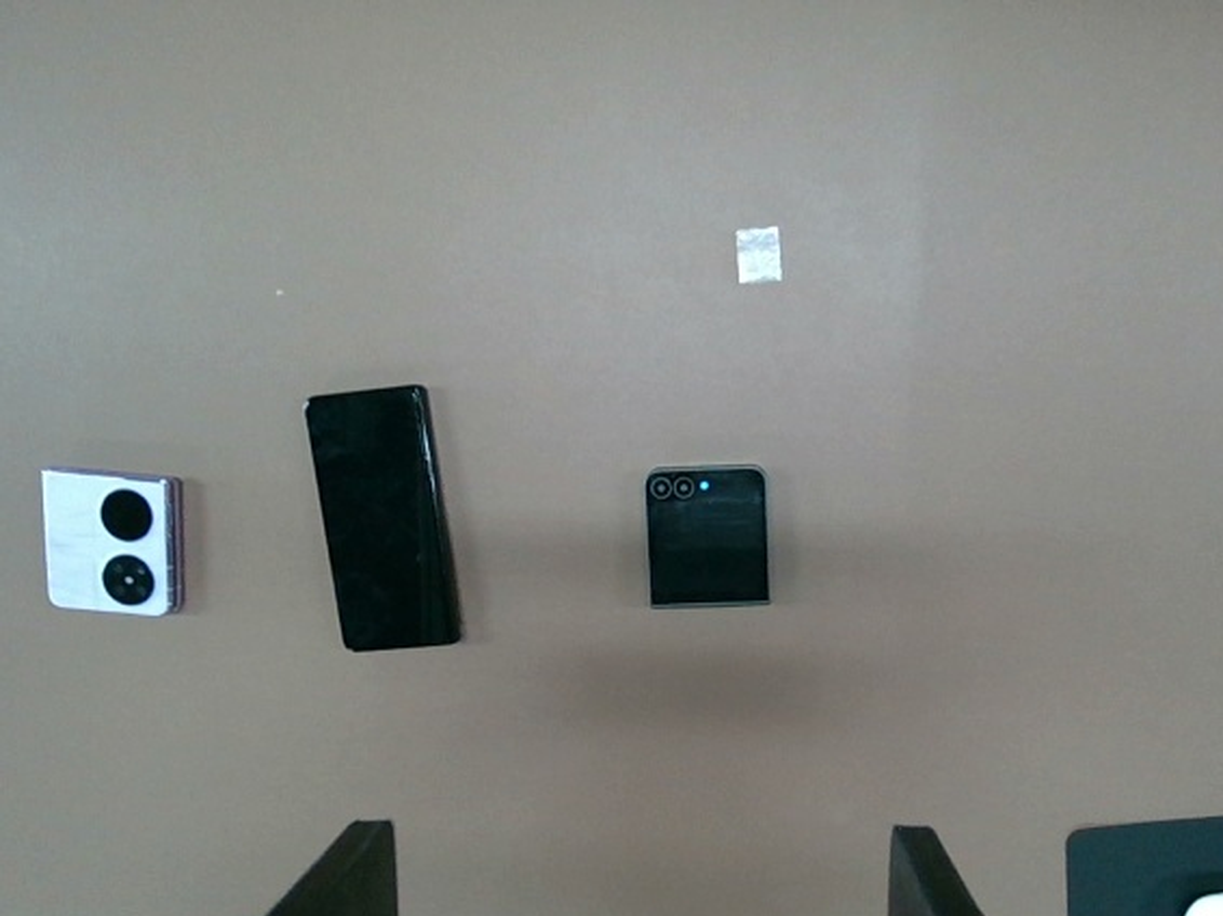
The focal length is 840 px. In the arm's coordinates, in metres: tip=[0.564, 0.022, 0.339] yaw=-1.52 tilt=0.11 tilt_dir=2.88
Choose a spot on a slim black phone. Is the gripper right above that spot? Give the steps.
Slim black phone: pixel (372, 437)
Where the gripper would land: (701, 519)
Error right in the picture ~ -0.193 m
Error up in the picture ~ 0.052 m
Picture right, in the arm's axes = (cos(yaw), sin(yaw)) = (cos(-1.52), sin(-1.52)) = (0.051, -0.999)
Picture up, in the arm's axes = (-sin(yaw), cos(yaw)) = (0.999, 0.051)
Move = error right * picture right + error up * picture up = -0.193 * (0.051, -0.999) + 0.052 * (0.999, 0.051) = (0.042, 0.195) m
Target = tip + move = (0.564, 0.022) + (0.042, 0.195) = (0.606, 0.217) m
Length of the move = sqrt(0.042**2 + 0.195**2) = 0.199 m
Lined up (within 0.02 m)? 0.199 >= 0.02, so no
